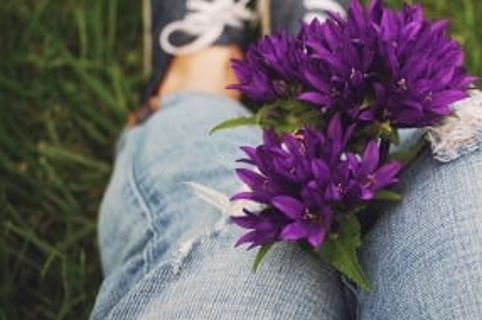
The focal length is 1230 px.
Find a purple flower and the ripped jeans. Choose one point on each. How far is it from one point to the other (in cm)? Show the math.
Purple flower: pixel (383, 66), depth ≈ 65.2 cm
Ripped jeans: pixel (417, 250), depth ≈ 66.5 cm
Offset across the image ≈ 10.1 cm
Depth offset = 66.5 - 65.2 = 1.3 cm
Total distance = √(offset across the image² + depth offset²) = √(10.1² + 1.3²) = 10.2 cm
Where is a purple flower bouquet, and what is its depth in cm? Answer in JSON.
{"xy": [337, 123], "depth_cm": 64.0}
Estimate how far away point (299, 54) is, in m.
0.652
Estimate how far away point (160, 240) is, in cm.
74.0
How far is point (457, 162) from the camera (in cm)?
68.4
